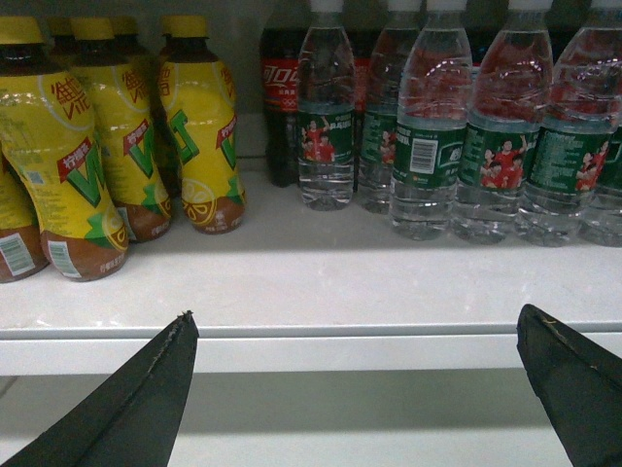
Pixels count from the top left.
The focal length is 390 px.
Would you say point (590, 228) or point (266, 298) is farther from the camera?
point (590, 228)
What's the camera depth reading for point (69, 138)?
0.281 meters
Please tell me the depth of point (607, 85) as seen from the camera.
0.316 meters
